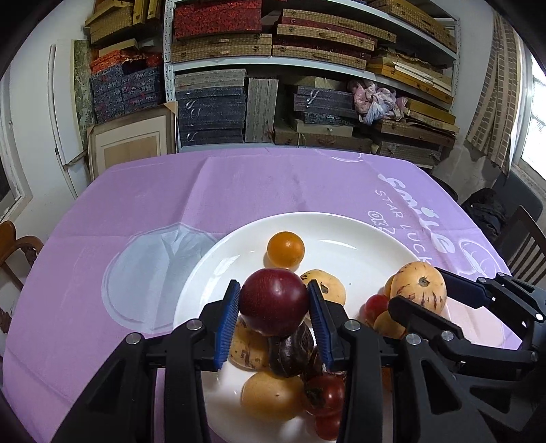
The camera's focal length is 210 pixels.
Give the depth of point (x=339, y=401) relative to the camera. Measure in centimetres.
9.0 centimetres.
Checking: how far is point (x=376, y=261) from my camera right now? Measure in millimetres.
221 millimetres.
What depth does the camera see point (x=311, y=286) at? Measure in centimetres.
11.0 centimetres.
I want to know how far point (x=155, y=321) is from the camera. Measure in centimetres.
17.0 centimetres.
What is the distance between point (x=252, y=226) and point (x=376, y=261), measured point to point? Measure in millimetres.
147 millimetres.
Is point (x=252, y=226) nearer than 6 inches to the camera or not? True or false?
False.
